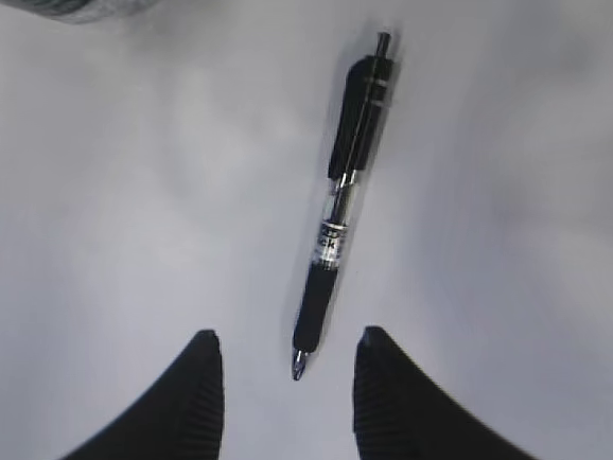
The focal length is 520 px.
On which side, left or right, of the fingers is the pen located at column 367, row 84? right
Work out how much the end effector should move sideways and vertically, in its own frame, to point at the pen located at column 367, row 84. 3 centimetres right; 4 centimetres up
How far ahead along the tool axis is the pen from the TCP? 10 centimetres
